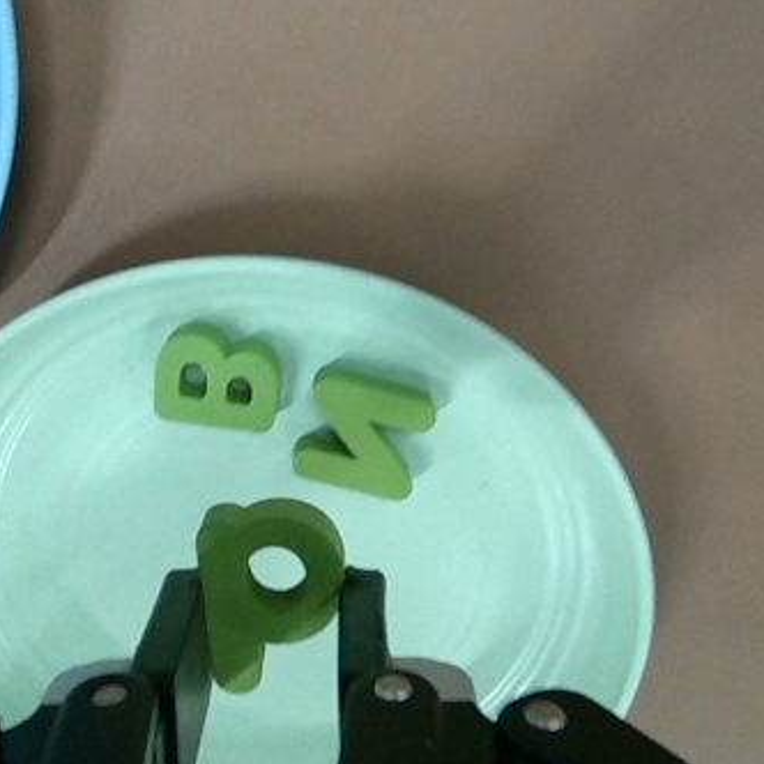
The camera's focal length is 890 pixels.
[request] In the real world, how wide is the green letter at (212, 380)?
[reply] 3.0 cm wide.
